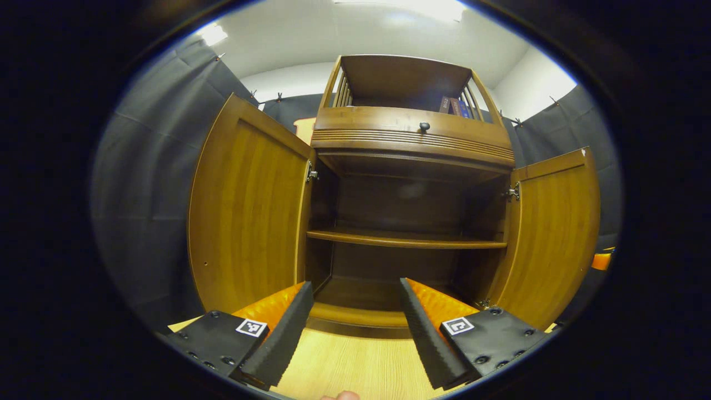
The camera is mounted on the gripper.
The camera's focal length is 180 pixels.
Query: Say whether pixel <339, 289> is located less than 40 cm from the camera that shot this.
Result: No
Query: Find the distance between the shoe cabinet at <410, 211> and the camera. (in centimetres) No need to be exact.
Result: Somewhere near 74 cm.
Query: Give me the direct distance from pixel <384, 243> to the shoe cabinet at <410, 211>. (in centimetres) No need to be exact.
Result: That's roughly 41 cm.
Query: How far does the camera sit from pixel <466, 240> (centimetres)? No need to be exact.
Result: Roughly 45 cm.
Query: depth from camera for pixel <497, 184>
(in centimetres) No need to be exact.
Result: Pixel <497, 184> sits about 42 cm away.
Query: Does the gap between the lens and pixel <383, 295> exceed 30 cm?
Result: Yes
